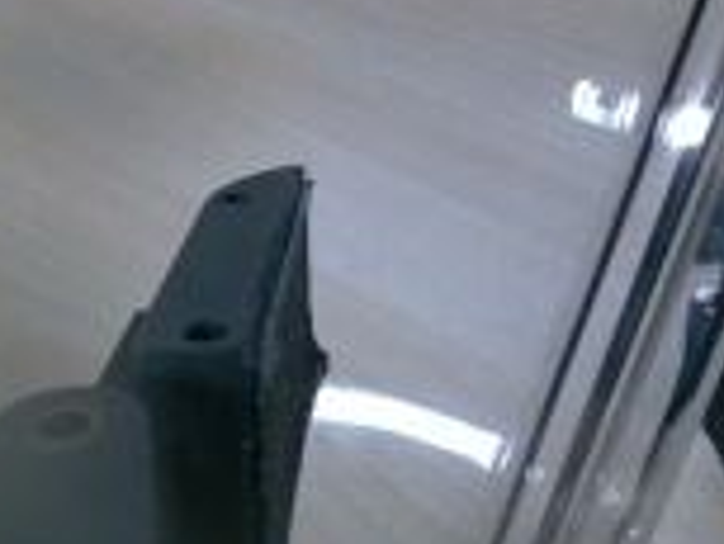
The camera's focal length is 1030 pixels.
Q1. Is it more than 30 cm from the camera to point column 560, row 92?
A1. Nope

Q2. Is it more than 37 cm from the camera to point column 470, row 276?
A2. Nope

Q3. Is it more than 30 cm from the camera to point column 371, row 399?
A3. Nope

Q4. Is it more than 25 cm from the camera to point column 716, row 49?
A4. Nope

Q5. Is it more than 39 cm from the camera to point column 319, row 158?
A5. Nope

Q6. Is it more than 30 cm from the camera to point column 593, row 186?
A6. Nope

